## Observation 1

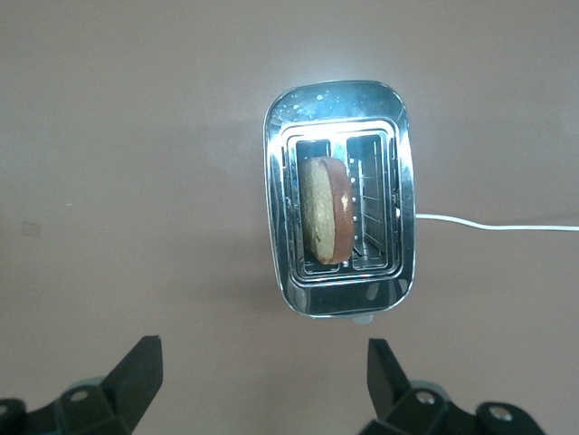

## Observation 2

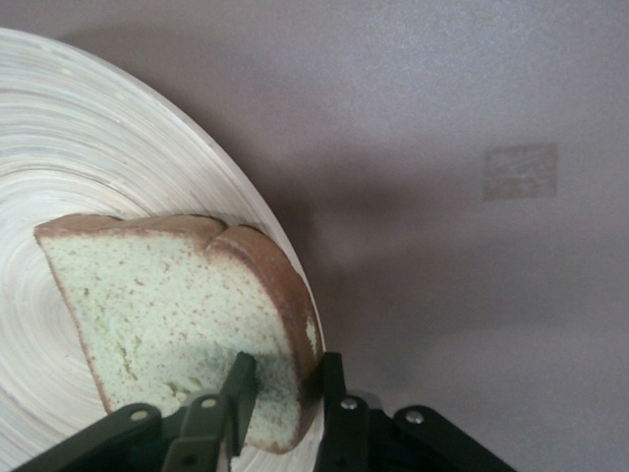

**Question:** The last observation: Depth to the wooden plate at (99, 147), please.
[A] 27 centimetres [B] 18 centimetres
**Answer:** B

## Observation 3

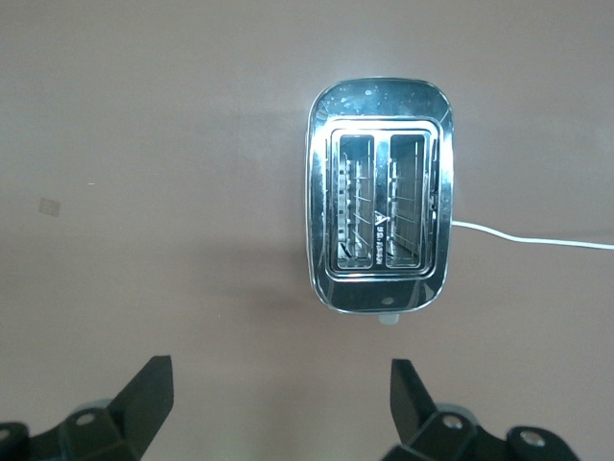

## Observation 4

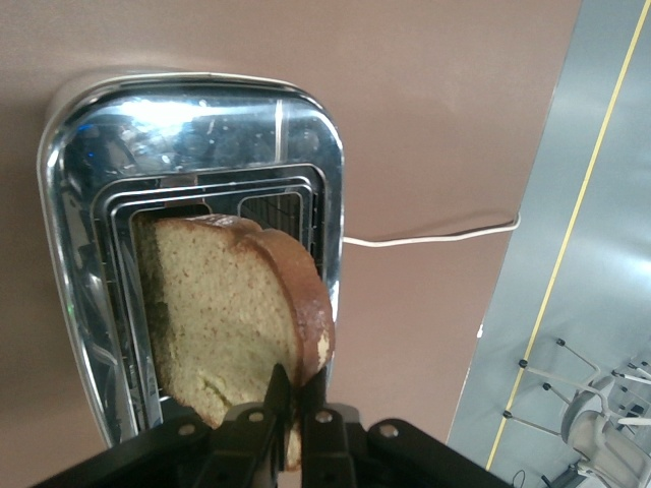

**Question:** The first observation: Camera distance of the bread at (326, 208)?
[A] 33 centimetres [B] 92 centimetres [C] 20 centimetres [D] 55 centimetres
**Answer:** A

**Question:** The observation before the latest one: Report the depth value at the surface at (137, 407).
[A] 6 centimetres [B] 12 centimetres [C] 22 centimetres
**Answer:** B

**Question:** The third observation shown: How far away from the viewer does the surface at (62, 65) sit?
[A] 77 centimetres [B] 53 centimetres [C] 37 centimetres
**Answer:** B

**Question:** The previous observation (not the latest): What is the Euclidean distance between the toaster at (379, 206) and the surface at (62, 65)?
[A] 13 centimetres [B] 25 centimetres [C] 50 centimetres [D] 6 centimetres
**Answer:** C

